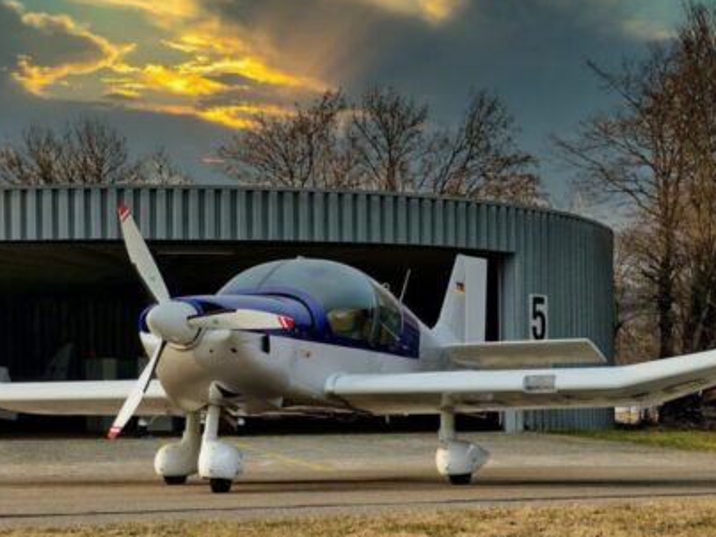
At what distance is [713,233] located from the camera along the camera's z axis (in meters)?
30.8

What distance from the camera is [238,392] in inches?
441

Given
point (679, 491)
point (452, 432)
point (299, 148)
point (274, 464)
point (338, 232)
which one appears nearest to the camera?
point (679, 491)

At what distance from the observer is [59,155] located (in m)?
56.3

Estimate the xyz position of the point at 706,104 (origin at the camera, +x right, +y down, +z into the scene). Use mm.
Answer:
(9248, -4364, 32151)

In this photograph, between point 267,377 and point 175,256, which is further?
point 175,256

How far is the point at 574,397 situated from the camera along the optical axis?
459 inches

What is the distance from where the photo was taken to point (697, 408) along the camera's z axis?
110 ft

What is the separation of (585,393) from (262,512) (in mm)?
3978

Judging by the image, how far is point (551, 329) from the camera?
2722cm

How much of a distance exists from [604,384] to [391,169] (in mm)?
42392

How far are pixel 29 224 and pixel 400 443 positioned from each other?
8.40m

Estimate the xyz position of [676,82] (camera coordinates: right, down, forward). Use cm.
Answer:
(859, -501, 3268)

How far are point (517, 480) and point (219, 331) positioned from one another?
3.95 meters

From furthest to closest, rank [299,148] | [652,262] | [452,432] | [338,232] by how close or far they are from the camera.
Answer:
[299,148]
[652,262]
[338,232]
[452,432]

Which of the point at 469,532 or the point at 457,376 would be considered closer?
the point at 469,532

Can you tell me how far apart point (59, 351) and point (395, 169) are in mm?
19072

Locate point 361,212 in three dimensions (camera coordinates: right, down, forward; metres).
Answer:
(0.07, -1.15, 24.73)

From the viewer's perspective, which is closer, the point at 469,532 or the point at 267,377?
the point at 469,532

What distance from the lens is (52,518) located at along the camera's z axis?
8490 millimetres

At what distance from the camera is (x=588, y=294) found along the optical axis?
29.0 metres

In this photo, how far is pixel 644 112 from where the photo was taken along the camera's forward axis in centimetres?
3370

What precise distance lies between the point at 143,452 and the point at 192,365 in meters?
10.2
